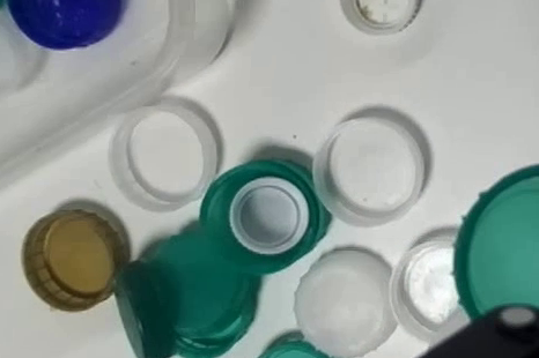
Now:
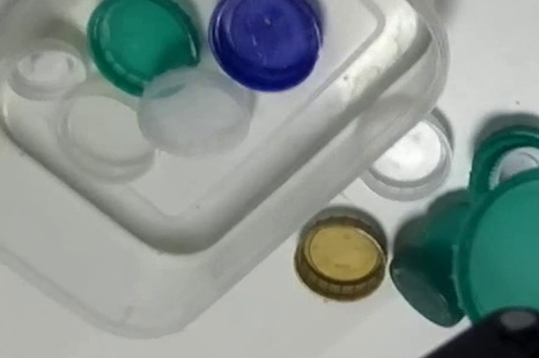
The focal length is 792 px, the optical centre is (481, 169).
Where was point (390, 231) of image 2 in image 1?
[136, 245]
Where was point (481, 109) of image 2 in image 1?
[256, 135]
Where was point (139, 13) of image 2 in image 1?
out of view
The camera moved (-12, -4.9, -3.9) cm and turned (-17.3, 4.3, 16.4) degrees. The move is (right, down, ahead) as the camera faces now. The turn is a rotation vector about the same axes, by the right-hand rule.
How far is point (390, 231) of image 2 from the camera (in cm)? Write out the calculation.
Match in image 1: (136, 245)
Lens distortion: small
Corrected for the turn = (136, 245) rotated by (17.3, -4.3, -16.4) degrees = (67, 113)
Parallax in x = 67 − 390 = -323 px
Pixels from centre = 67 − 481 = -414 px
Depth = (focal length × move right − pixels from centre × move ahead) / parallax = (792 × (-12) − (-414) × (-3.9)) / (-323) = (-9504 − 1614.6) / (-323) = -11118.6 / (-323) = 34.4 cm
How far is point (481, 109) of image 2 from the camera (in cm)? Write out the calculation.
Match in image 1: (256, 135)
Lens distortion: small
Corrected for the turn = (256, 135) rotated by (17.3, -4.3, -16.4) degrees = (142, -35)
Parallax in x = 142 − 481 = -339 px
Pixels from centre = 142 − 481 = -339 px
Depth = (focal length × move right − pixels from centre × move ahead) / parallax = (792 × (-12) − (-339) × (-3.9)) / (-339) = (-9504 − 1322.1) / (-339) = -10826.1 / (-339) = 31.9 cm
